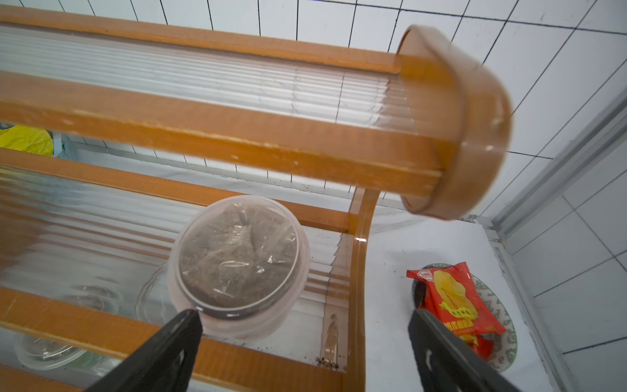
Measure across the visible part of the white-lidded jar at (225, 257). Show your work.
Real span ≈ 7.8 cm
Edges: (182, 230), (294, 301)
Span in pixels = √((294 − 182)² + (301 − 230)²) = 133 px
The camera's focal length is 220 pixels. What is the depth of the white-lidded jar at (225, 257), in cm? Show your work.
Depth = focal length × real span / span in pixels = 220 × 7.8 / 133 = 12.9 cm
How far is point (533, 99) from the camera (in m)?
0.32
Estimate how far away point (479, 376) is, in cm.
6.4
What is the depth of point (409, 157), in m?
0.06
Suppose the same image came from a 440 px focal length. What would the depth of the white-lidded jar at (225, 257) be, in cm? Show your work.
Depth = focal length × real span / span in pixels = 440 × 7.8 / 133 = 25.8 cm
